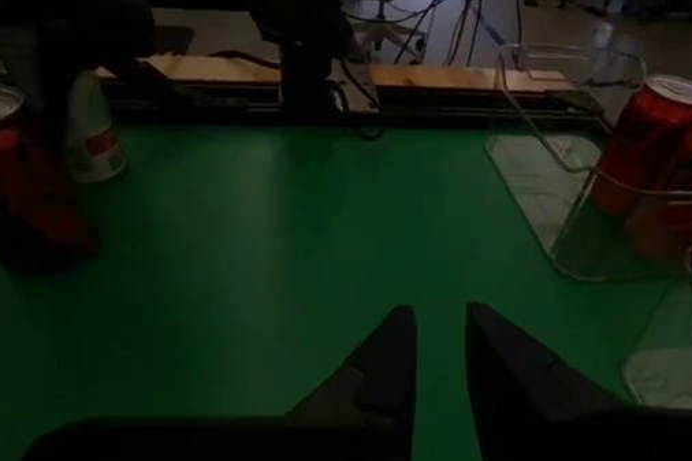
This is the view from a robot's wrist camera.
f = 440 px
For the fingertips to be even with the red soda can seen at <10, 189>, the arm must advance 16.9 cm.
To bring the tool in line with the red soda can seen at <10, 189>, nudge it left.
